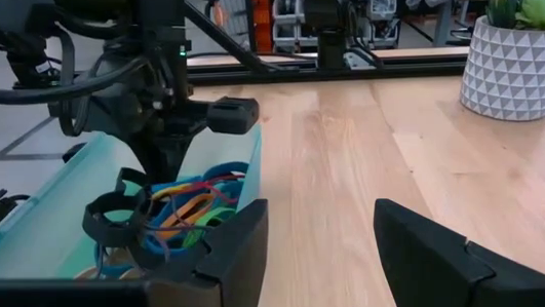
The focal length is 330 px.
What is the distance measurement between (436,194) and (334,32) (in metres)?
0.38

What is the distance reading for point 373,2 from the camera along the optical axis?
199.0 centimetres

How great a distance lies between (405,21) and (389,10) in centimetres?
27.0

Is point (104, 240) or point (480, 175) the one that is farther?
point (480, 175)

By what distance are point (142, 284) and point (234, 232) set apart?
4.4cm

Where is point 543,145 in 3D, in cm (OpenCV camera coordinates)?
(34.7, -1.1, 40.7)

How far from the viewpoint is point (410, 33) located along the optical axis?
2.31 metres

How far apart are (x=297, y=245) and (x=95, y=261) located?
0.17m

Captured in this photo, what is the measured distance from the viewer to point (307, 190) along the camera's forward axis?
1.219 ft

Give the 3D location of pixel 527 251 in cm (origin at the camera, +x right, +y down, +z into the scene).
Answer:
(22.2, 8.5, 27.7)

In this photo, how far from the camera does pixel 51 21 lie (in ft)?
0.67

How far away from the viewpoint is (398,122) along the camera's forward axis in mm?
484

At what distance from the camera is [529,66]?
0.42m

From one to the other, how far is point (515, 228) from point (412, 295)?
0.966 feet

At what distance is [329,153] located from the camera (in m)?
0.43

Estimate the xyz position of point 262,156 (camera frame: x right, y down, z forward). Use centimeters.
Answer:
(-1.3, 0.4, 43.5)

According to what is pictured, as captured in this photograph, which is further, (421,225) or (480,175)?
(480,175)

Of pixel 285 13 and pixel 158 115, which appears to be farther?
pixel 285 13

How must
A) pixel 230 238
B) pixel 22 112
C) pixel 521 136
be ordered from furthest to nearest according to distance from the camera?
pixel 22 112, pixel 521 136, pixel 230 238

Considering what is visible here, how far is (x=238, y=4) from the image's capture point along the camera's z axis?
243.0 cm

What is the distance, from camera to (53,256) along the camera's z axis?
1.035 ft

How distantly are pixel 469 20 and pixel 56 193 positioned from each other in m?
4.06

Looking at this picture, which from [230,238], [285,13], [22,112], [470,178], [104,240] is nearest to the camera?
[230,238]
